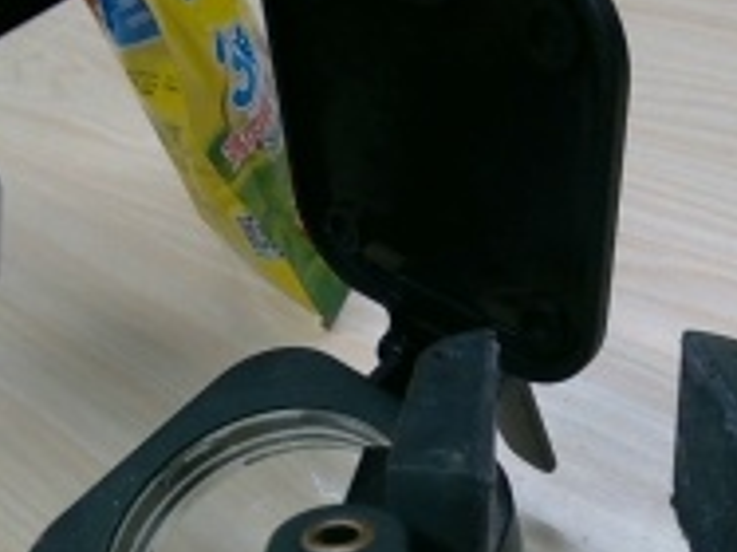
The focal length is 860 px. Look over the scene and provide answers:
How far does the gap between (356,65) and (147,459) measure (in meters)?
0.083

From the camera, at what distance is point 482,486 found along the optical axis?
0.231 feet

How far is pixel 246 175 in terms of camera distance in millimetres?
269

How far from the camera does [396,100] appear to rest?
144mm

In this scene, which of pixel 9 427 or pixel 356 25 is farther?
pixel 9 427

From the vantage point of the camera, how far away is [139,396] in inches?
11.94

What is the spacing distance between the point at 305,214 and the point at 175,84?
0.290 feet

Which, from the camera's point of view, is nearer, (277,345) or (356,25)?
(356,25)

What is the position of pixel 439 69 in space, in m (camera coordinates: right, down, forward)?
(0.011, -0.031, 0.132)

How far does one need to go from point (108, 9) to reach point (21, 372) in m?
0.145

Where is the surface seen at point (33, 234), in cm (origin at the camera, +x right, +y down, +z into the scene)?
(-13.7, -1.6, 39.1)

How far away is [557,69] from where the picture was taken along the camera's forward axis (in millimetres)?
114

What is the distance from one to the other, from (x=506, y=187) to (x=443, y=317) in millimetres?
36

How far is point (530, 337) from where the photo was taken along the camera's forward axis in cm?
14.3

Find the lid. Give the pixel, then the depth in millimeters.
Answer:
(447, 120), 136 millimeters

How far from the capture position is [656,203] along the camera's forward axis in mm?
306

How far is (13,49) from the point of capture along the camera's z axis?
1.737 feet

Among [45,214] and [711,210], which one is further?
[45,214]
